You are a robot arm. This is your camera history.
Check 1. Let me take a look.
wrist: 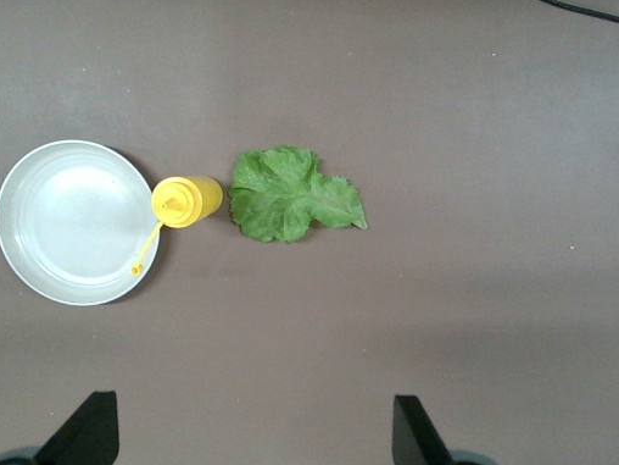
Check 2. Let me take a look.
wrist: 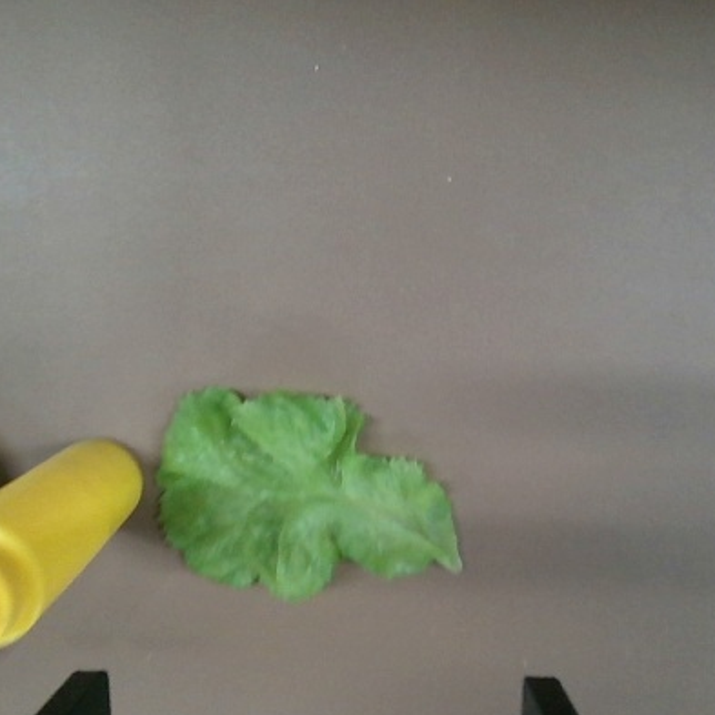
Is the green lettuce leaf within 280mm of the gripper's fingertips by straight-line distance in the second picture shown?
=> Yes.
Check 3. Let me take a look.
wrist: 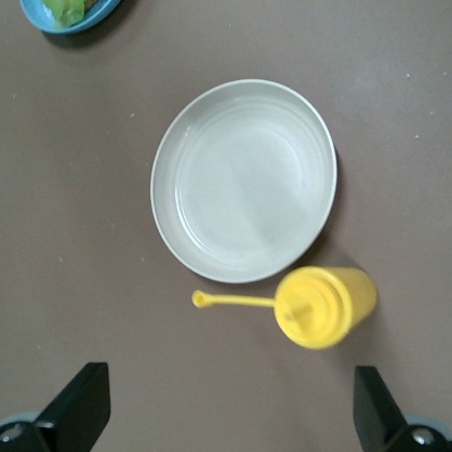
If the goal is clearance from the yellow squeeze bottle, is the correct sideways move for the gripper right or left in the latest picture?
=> Left.
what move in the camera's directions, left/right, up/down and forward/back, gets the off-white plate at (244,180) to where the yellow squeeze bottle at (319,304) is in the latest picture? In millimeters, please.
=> Right: 49mm; down: 87mm; back: 187mm.
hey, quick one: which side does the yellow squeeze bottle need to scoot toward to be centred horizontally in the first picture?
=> Right.
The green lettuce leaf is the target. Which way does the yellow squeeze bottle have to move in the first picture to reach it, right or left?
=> Right.
